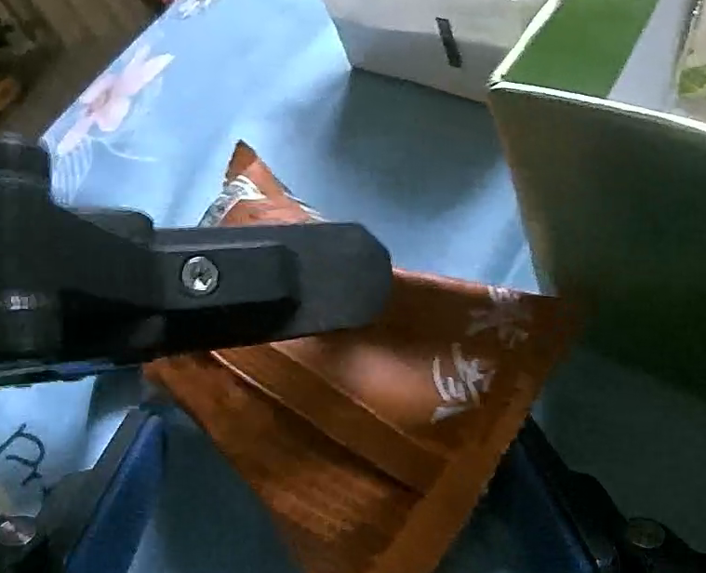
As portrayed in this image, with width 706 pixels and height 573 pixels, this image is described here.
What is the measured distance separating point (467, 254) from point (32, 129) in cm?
183.4

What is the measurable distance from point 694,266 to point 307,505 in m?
0.084

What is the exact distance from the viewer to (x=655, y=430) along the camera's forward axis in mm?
108

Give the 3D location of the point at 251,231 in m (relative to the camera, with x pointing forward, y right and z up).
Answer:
(0.090, -0.016, 0.009)

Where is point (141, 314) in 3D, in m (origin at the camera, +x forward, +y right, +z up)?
(0.076, -0.029, -0.004)

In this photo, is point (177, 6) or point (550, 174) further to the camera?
point (177, 6)

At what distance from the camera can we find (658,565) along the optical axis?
0.223ft

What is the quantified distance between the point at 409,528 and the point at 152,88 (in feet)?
0.897

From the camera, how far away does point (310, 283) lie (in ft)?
0.317

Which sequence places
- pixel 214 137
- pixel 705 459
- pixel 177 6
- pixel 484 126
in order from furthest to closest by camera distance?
pixel 177 6 > pixel 214 137 > pixel 484 126 > pixel 705 459

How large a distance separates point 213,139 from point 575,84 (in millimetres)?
169

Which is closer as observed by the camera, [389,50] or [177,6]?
[389,50]

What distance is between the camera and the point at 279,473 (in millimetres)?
114

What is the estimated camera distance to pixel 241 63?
0.267 meters

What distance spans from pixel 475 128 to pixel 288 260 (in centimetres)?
11.6

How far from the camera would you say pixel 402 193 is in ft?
0.584

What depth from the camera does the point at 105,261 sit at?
0.205ft

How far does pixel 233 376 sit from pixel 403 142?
10.8 cm

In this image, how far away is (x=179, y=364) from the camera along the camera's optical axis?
12.6 centimetres

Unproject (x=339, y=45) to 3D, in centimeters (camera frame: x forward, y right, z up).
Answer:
(24.2, -0.5, 10.8)

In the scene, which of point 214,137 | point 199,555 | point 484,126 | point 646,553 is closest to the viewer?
point 646,553

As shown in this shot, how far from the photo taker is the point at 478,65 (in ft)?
0.573

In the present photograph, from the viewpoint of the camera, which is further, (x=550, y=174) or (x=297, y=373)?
(x=297, y=373)
